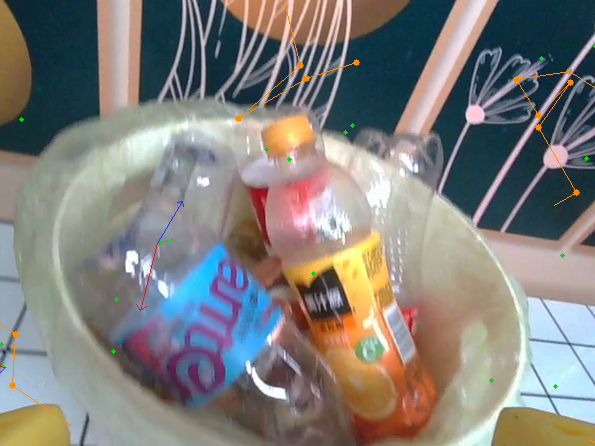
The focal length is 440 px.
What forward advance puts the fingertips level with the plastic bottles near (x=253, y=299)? 11.1 cm
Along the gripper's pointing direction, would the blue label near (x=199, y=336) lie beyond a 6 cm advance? Yes
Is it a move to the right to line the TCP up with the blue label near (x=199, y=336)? No
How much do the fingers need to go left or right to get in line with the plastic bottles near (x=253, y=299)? Left: 1.2 cm
